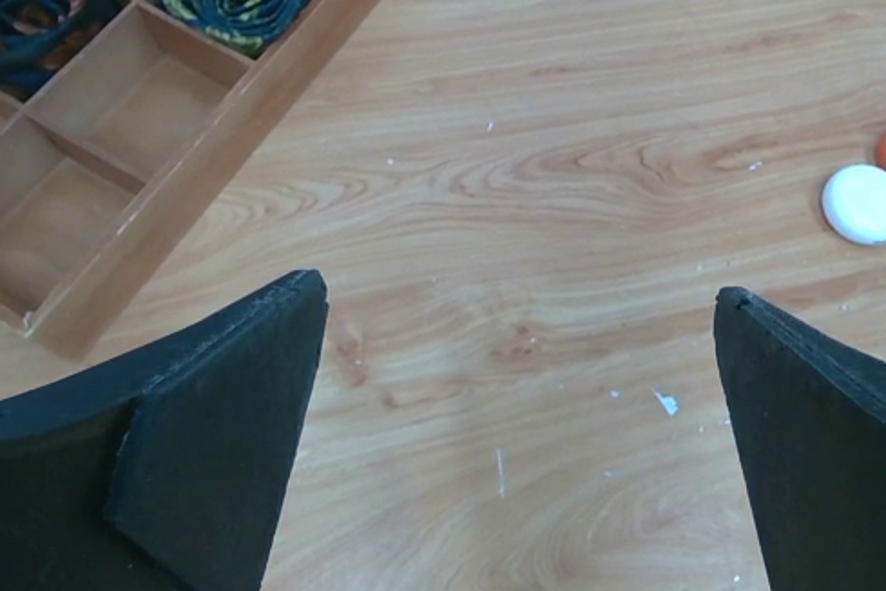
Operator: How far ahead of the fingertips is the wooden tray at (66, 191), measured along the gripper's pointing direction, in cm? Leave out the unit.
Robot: 17.1
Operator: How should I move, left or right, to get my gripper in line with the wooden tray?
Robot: left
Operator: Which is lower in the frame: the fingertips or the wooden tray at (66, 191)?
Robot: the fingertips
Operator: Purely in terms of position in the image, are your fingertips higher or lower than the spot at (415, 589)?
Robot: higher
